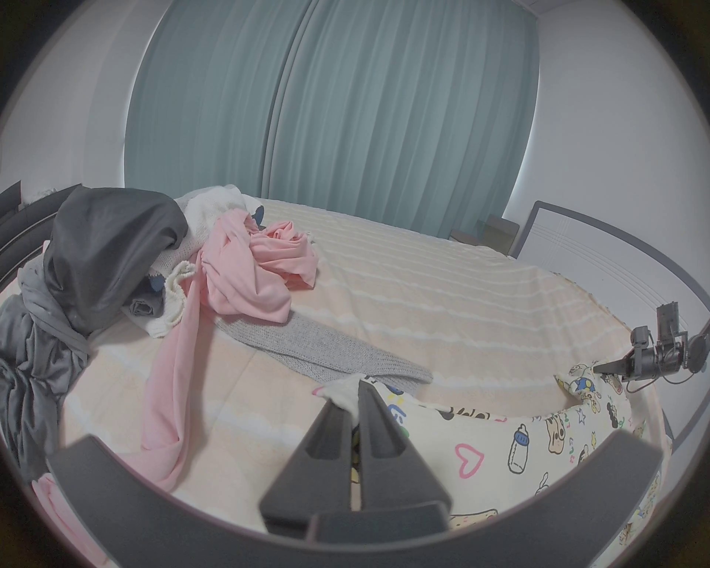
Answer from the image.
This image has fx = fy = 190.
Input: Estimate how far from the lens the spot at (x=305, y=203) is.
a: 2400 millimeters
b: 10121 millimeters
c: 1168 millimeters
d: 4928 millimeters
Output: c: 1168 millimeters
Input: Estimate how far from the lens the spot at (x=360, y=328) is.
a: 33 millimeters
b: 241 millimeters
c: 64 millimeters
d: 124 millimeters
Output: b: 241 millimeters
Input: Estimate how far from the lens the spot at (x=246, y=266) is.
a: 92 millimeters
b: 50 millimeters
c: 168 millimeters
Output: c: 168 millimeters
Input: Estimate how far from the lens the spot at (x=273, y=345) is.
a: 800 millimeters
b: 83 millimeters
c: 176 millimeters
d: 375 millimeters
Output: c: 176 millimeters
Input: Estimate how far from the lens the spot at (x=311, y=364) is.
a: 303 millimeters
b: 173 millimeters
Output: b: 173 millimeters
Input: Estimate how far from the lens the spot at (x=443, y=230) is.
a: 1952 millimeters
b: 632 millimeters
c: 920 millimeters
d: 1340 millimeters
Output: d: 1340 millimeters
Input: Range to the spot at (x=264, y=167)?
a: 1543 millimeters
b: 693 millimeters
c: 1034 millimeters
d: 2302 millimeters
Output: c: 1034 millimeters
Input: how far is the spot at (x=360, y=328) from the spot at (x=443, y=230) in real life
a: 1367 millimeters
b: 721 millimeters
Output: a: 1367 millimeters
